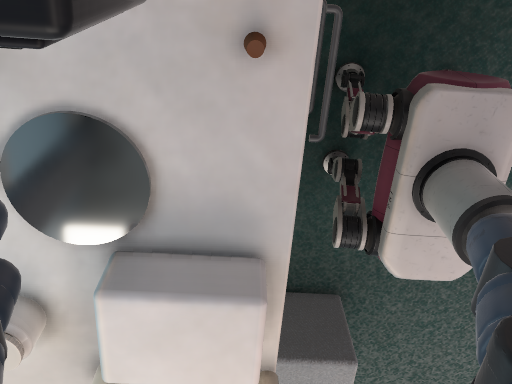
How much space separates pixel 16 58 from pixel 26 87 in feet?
0.153

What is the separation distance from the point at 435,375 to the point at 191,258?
5.807 ft

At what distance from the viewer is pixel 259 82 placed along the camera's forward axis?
0.761 m

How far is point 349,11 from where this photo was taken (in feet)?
4.748

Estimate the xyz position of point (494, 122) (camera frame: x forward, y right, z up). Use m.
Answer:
(1.033, 0.530, 0.155)

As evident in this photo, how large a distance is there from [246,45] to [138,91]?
20.0cm

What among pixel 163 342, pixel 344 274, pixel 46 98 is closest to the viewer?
pixel 46 98

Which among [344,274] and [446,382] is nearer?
[344,274]

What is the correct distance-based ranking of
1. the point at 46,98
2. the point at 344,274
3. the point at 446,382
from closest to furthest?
the point at 46,98, the point at 344,274, the point at 446,382

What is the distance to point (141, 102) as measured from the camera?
2.537ft

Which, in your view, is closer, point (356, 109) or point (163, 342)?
point (163, 342)

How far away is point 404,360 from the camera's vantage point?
2.130 metres

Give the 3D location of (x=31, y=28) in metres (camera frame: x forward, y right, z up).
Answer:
(0.200, -0.096, 0.070)

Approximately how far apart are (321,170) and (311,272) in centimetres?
45.6

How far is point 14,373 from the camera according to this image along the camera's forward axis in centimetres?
105.0

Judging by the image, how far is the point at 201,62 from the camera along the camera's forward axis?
29.34 inches

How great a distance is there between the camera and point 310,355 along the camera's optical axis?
1625mm

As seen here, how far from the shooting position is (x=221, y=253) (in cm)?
91.2

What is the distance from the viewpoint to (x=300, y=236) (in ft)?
5.964

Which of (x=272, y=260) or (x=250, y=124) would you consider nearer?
(x=250, y=124)

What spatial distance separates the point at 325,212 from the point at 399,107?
2.468ft

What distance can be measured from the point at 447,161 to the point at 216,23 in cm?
62.5

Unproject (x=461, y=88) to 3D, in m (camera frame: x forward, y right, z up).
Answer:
(1.010, 0.447, 0.225)
